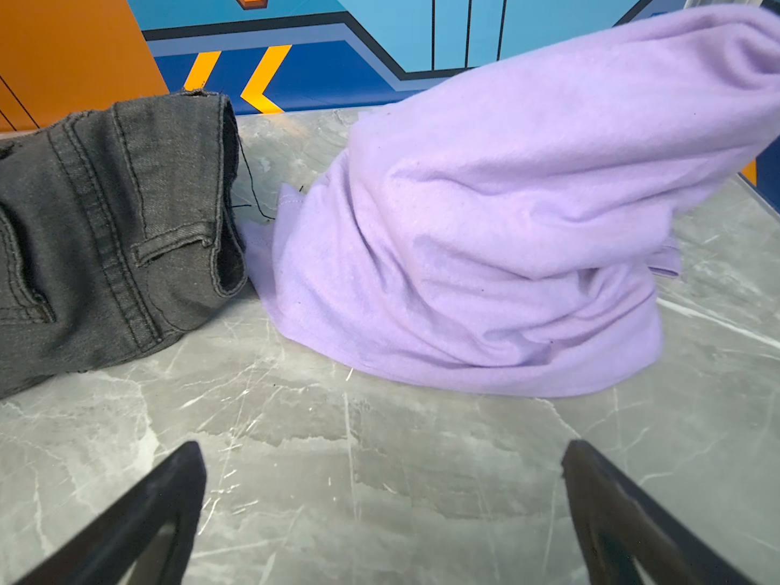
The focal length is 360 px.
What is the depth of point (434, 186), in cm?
18.1
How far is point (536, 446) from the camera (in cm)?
16.5
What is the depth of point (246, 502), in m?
0.160
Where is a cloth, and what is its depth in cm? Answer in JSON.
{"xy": [455, 265], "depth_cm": 18.1}
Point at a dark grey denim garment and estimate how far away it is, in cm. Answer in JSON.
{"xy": [60, 245], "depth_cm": 17.9}
